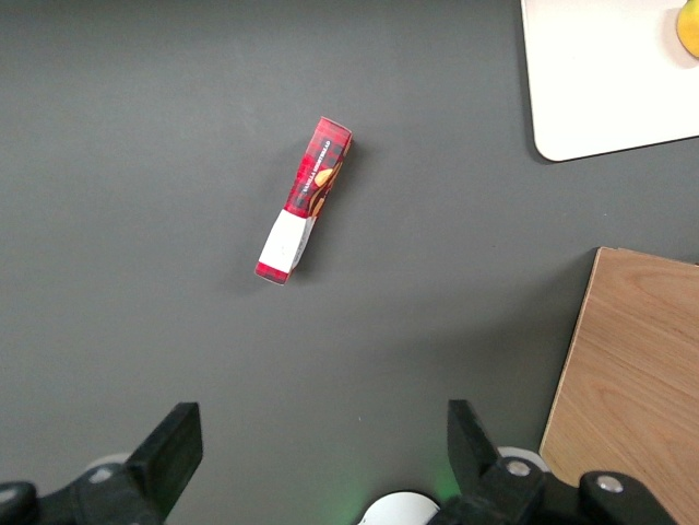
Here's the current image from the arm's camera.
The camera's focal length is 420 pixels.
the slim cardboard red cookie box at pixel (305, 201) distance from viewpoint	54.3 cm
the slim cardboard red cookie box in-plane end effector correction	Left: 4.6 cm and up: 7.3 cm
